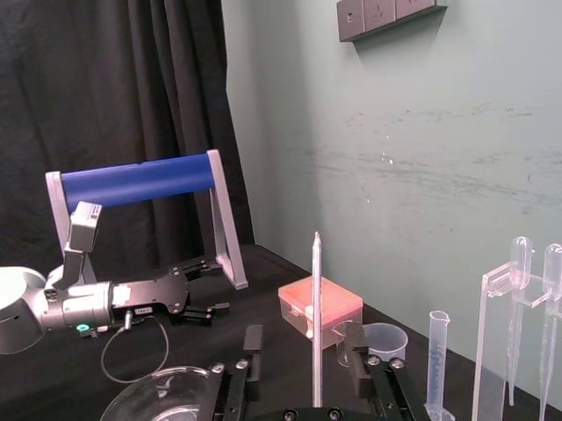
### Where in the image do you see the black curtain, and how far from the camera (in inches)?
(133, 88), 44.0 inches

